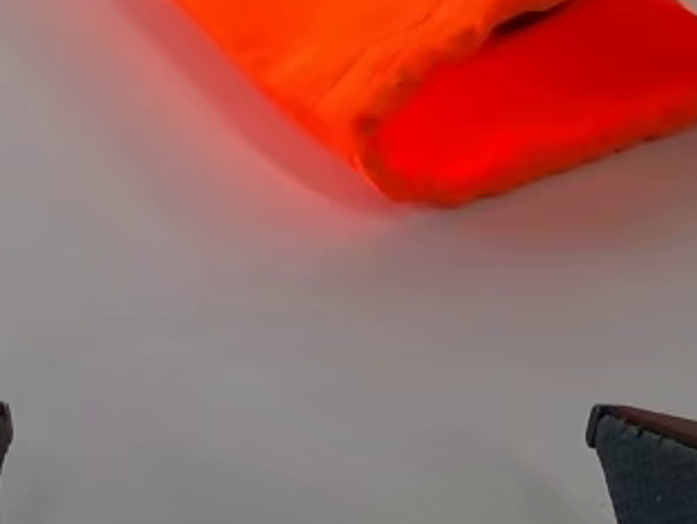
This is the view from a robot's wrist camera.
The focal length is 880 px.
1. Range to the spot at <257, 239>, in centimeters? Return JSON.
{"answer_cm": 17.9}
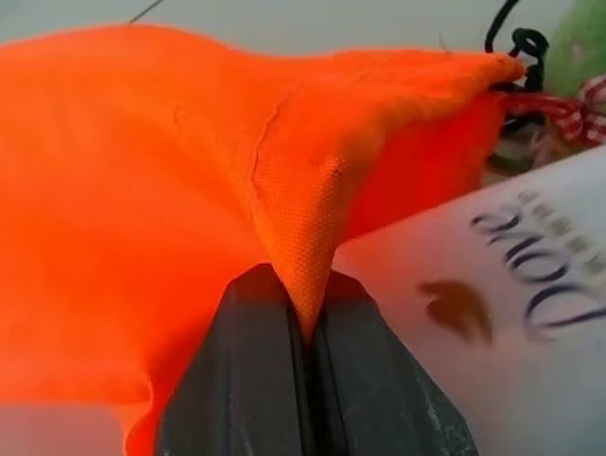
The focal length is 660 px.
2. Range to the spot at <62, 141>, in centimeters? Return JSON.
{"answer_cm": 16.5}
